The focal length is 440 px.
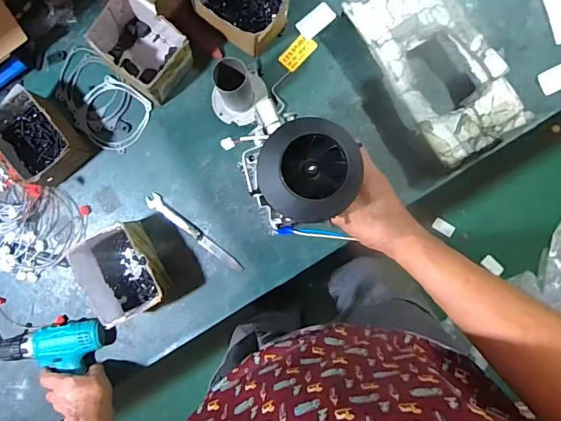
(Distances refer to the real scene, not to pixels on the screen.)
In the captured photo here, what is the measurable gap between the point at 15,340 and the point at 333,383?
24.80 inches

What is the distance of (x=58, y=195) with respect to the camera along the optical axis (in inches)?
29.73

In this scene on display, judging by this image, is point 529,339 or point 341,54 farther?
point 341,54

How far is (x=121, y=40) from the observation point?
740 mm

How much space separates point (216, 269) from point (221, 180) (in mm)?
156

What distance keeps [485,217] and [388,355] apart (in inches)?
48.79

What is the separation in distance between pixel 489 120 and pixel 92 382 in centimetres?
73.8

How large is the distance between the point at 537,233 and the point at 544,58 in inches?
35.03

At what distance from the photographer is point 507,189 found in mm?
1518

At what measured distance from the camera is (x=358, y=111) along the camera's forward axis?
77.8 cm

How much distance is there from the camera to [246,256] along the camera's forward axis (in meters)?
0.77

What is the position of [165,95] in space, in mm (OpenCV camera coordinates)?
(-204, -202, 741)

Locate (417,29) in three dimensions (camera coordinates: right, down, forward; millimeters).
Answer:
(212, -289, 723)

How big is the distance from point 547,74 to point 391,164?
29.1cm

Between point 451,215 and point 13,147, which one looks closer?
point 13,147

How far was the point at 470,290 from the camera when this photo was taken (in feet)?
1.49

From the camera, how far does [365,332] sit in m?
0.48

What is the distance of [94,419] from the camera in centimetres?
57.8

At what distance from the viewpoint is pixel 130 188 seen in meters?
0.76

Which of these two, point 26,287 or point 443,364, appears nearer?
point 443,364

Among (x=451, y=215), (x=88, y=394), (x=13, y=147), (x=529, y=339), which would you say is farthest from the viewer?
(x=451, y=215)

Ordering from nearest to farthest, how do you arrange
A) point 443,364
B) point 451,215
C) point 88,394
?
1. point 443,364
2. point 88,394
3. point 451,215

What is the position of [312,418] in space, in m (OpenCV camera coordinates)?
(0.020, 0.145, 0.320)
